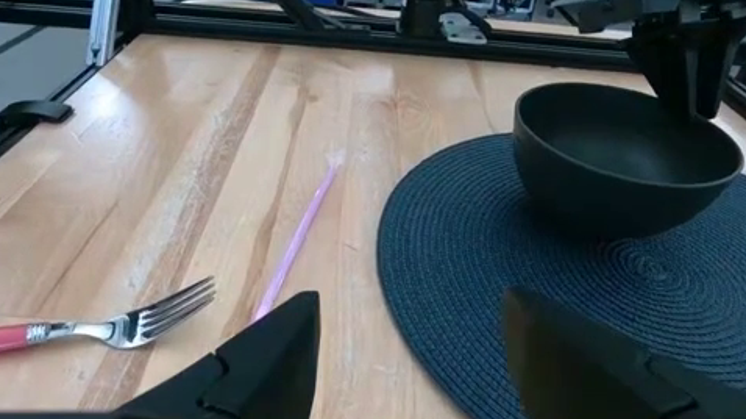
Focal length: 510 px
If the arm must stay on the far side of the fork @ [136, 327] from the pink straw @ [272, 291], which side of the fork @ [136, 327] should it be on, left or right? Format: JSON
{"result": "left"}
If the pink straw @ [272, 291] switched sides relative to the gripper, would it end up on the camera's left? Format: JSON
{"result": "no"}
